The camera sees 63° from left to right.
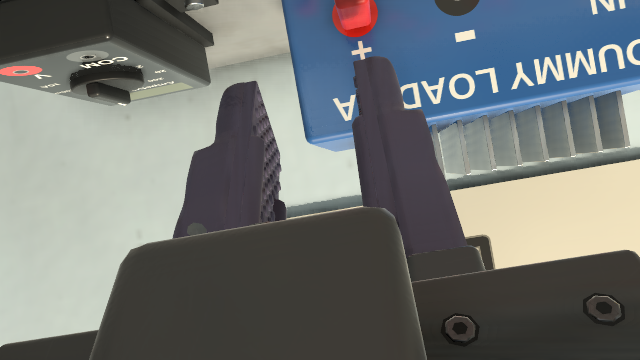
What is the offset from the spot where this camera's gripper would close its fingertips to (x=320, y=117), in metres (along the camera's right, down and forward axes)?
(0.002, -0.003, 0.043)

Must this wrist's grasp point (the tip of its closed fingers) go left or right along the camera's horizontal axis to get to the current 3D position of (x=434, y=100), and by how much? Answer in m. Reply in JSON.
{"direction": "right", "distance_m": 0.044}

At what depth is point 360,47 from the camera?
197 millimetres

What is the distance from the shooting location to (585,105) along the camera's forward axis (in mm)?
206

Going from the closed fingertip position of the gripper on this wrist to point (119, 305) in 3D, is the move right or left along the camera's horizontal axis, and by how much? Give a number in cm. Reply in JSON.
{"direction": "left", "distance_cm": 1.8}

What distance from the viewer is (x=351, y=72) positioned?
198 mm

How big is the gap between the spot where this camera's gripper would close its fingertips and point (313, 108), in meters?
0.04

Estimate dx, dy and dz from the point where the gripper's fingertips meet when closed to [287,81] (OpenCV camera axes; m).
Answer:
(-0.025, -0.059, 0.269)

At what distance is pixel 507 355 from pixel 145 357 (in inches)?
1.65

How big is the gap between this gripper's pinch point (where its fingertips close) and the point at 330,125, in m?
0.04

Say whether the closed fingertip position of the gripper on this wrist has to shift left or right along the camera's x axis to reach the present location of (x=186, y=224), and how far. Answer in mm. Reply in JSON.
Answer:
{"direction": "left", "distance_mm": 26}

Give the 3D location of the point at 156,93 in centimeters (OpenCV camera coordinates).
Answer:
(-10.1, -5.3, 32.5)

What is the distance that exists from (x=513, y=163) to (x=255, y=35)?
0.690 ft

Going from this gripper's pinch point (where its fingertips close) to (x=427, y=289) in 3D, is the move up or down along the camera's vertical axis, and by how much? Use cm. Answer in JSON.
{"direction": "down", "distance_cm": 3.6}

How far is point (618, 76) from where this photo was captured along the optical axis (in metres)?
0.19

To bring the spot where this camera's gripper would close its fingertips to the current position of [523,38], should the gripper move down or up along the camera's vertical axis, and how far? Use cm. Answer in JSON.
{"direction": "up", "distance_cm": 3.0}

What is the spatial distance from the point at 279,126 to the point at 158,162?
0.352ft

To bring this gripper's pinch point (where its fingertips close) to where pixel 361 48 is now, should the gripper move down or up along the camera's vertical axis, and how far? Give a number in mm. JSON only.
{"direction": "up", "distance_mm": 29}

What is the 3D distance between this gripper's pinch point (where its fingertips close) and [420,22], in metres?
0.07

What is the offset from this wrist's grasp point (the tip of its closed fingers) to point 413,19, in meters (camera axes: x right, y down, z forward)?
(0.036, -0.039, 0.038)
